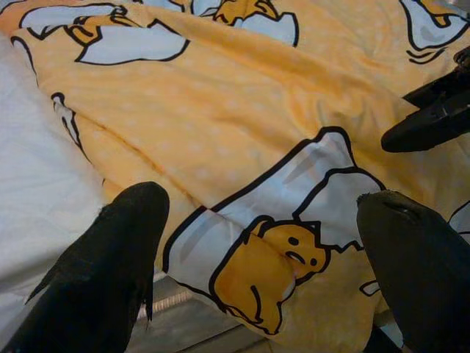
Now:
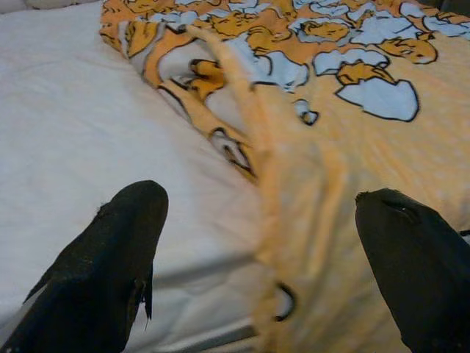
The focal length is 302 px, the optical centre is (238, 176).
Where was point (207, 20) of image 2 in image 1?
out of view
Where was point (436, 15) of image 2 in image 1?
out of view
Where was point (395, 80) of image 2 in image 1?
[278, 14]
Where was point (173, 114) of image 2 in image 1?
[29, 84]
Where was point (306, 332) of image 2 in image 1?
hidden
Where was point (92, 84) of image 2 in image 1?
out of view
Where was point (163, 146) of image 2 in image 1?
[8, 126]
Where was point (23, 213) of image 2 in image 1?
out of view
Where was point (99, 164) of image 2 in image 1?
out of view
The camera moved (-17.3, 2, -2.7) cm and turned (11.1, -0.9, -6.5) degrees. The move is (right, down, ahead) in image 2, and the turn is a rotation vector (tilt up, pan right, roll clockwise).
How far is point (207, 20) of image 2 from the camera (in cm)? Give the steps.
Same point in image 1: out of view, so can't triangulate
Depth by eye: about 78.0 cm
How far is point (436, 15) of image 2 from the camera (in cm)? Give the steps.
Same point in image 1: out of view, so can't triangulate
Depth by eye: about 72.7 cm
